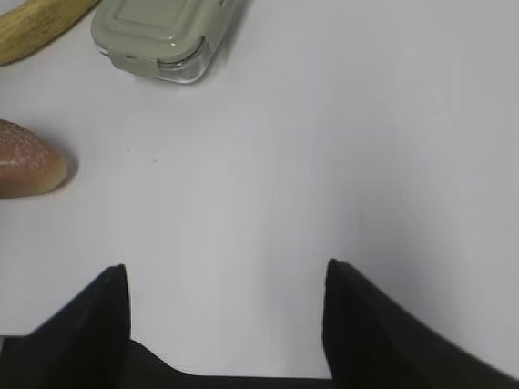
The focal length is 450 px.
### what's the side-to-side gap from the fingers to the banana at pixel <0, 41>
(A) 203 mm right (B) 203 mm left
(B) 203 mm left

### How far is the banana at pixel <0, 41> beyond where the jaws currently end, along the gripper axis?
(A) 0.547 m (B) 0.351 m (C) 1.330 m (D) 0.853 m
(B) 0.351 m

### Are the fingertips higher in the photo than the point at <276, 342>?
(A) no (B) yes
(B) yes

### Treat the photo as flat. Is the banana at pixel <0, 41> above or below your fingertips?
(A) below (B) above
(B) above

